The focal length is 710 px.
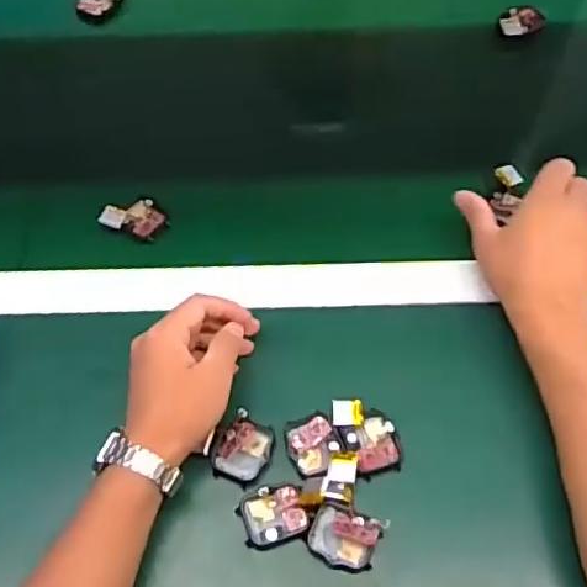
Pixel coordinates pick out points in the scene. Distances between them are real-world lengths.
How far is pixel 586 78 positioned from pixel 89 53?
24.02 inches

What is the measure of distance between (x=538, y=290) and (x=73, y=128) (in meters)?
0.482

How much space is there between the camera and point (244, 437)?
0.505 m

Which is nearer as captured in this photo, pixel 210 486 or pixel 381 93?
pixel 210 486

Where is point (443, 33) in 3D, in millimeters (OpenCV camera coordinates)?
(168, -292, 816)

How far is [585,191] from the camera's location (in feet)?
1.792

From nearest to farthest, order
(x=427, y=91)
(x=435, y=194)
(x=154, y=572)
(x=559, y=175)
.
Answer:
1. (x=154, y=572)
2. (x=559, y=175)
3. (x=435, y=194)
4. (x=427, y=91)

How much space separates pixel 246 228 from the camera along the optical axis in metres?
0.622

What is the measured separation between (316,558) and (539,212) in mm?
294

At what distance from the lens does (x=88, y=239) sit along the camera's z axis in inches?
23.28

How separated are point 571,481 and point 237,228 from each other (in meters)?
0.331

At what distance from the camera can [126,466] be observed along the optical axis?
444 mm

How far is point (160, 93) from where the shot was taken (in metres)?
0.776

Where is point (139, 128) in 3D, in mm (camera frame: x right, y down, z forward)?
(-167, -178, 770)

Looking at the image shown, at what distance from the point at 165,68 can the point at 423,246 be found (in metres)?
0.353

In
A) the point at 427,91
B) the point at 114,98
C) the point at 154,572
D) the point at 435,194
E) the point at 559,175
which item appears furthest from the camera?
the point at 427,91

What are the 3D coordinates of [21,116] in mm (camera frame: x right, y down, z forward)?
(-262, -170, 681)

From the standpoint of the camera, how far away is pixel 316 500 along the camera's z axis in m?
0.472

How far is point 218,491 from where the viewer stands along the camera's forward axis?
19.24 inches

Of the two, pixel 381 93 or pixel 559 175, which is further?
pixel 381 93

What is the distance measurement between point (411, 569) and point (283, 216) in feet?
1.023

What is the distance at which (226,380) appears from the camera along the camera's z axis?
484 mm

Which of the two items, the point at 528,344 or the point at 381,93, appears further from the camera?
the point at 381,93
